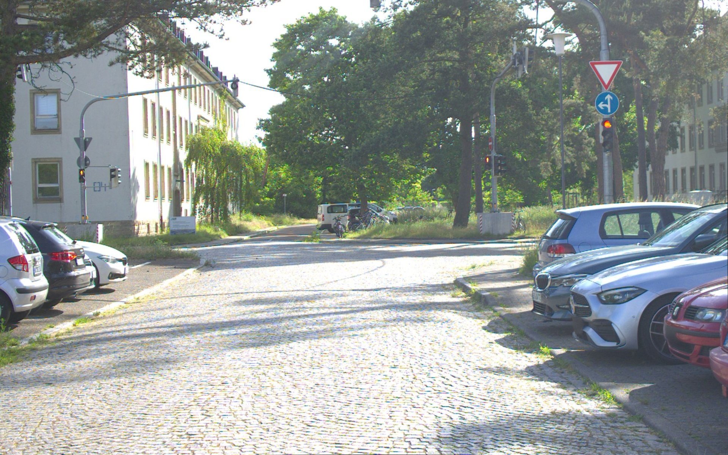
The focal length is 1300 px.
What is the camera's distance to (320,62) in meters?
75.6

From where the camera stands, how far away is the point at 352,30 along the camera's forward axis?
7474 centimetres

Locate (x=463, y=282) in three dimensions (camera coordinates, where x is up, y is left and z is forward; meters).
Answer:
(-1.20, -2.07, 26.36)

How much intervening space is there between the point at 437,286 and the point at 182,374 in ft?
44.9

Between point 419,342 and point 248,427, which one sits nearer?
point 248,427

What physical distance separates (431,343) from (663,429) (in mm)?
5521

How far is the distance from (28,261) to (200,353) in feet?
13.5

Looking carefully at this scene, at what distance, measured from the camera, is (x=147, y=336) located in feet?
51.9

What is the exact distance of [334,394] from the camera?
34.5 ft

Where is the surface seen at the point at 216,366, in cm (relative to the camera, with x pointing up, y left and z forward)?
(-137, 141, 1257)

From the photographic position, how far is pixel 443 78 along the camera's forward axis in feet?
197

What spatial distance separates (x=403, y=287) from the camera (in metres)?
24.6

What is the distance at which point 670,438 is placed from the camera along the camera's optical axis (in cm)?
876

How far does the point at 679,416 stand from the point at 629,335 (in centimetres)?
256

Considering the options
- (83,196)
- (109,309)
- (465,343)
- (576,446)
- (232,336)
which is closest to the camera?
(576,446)

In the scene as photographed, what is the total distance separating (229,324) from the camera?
17.3m

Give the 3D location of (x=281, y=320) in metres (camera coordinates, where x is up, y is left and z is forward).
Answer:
(-1.31, 1.08, 17.59)

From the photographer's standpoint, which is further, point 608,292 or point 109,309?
point 109,309

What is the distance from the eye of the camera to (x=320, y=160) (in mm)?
73600

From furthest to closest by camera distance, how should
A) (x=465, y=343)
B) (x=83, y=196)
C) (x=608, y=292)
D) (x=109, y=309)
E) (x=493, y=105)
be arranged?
(x=83, y=196) → (x=493, y=105) → (x=109, y=309) → (x=465, y=343) → (x=608, y=292)

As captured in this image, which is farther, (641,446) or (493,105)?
(493,105)

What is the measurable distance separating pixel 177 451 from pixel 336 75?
225 feet

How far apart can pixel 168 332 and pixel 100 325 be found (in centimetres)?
236
